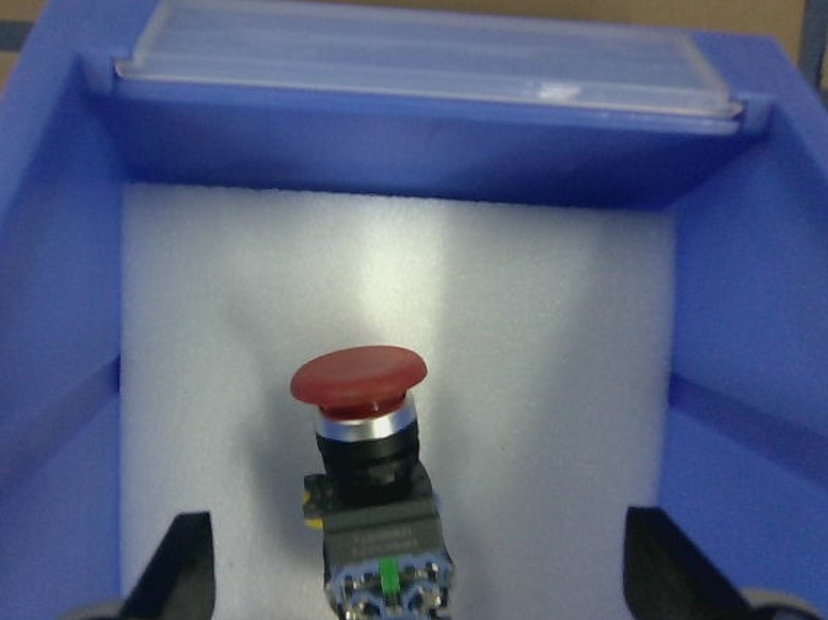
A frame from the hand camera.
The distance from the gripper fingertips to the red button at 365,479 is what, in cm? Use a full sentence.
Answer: From the fingertips, the distance to the red button at 365,479 comes to 2.6 centimetres.
